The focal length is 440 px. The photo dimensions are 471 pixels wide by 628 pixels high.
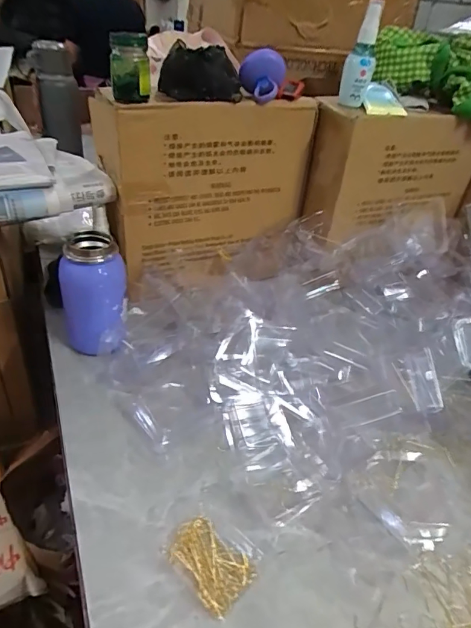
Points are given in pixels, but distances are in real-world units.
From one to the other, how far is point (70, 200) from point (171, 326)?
0.198m

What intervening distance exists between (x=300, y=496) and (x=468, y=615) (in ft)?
0.510

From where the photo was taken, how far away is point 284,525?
0.399 m

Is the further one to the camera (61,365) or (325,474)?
(61,365)

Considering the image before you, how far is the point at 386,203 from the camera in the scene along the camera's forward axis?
0.683 m

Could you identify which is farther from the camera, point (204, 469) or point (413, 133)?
point (413, 133)

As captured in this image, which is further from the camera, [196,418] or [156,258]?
[156,258]

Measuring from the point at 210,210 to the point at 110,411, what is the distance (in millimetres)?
314

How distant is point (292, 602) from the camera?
35.0 cm

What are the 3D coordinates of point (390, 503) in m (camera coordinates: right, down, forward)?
(0.149, 0.182, 0.423)

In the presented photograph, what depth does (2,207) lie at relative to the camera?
499 millimetres

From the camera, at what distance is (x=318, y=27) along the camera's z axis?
74.3 centimetres

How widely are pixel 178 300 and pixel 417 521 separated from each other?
365mm

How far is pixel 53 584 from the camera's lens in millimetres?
639

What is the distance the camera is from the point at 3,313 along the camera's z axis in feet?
2.140

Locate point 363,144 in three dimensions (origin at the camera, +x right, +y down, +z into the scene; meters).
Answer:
(0.170, -0.226, 0.587)

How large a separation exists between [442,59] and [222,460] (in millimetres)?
638

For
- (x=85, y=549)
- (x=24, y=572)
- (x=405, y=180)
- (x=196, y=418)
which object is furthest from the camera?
(x=405, y=180)

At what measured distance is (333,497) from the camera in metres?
0.423

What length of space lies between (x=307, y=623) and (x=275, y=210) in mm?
515

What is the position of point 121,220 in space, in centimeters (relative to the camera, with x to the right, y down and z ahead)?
(-15.5, -12.8, 59.6)

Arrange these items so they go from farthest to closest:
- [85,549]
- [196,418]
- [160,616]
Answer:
1. [196,418]
2. [85,549]
3. [160,616]

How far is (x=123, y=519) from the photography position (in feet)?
1.271
